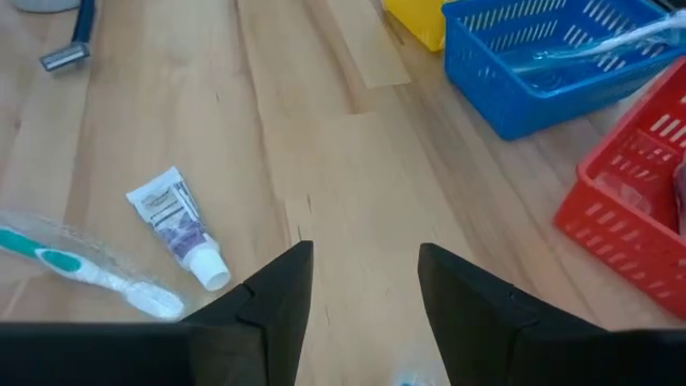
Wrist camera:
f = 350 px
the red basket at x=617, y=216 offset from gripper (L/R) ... Right: 5.2 in
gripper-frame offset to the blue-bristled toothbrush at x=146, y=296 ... Left: 4.5 in, down: 2.3 in, forward: 2.2 in
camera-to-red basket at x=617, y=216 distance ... 7.0 in
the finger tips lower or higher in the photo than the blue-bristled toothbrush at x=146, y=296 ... Higher
